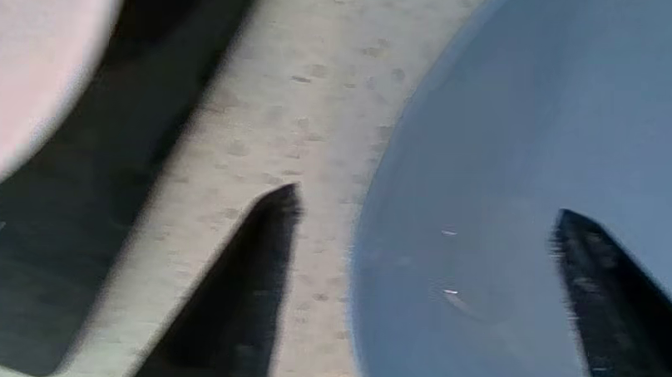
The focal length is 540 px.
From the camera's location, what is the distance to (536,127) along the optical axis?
0.17m

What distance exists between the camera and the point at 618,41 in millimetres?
160

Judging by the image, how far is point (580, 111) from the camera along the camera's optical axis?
17.2 centimetres

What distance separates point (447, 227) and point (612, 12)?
0.273 ft

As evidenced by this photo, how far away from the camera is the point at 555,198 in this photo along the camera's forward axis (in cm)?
18.7

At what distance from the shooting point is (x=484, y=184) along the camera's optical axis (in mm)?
182

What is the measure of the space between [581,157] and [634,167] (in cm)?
2.2

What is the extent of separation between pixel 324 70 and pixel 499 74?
5.4cm

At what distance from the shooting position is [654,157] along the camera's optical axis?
183 mm

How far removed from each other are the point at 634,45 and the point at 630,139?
0.03m

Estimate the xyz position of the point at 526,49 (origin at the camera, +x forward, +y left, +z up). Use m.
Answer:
(0.159, -0.056, 0.041)

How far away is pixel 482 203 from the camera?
18.5cm

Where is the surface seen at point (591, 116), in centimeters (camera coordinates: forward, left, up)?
(17.3, -8.4, 2.4)

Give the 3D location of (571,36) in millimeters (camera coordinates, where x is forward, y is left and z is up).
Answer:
(158, -70, 45)

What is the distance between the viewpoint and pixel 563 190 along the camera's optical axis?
0.609ft

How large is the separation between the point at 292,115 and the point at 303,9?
2.8cm

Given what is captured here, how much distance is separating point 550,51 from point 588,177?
5.0 cm

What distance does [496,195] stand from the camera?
184 millimetres
